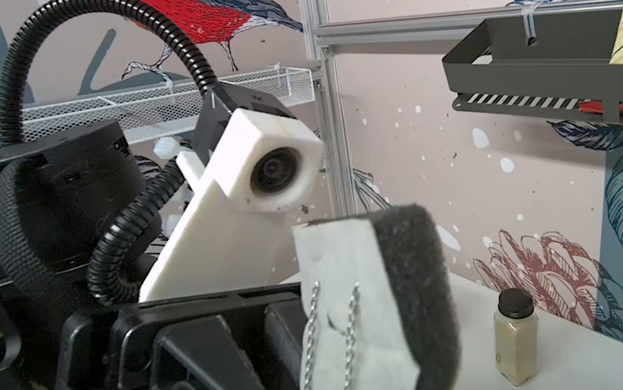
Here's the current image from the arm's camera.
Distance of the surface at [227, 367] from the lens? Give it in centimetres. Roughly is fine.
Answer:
~16 cm.
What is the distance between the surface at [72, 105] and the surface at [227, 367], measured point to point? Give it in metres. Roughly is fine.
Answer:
~0.60 m.
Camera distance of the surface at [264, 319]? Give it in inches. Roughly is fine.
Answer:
~7 in.
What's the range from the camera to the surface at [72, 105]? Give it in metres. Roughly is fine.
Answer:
~0.66 m.
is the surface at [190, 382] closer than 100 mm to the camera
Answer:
No.
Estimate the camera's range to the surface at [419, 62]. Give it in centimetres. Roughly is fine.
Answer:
~72 cm.
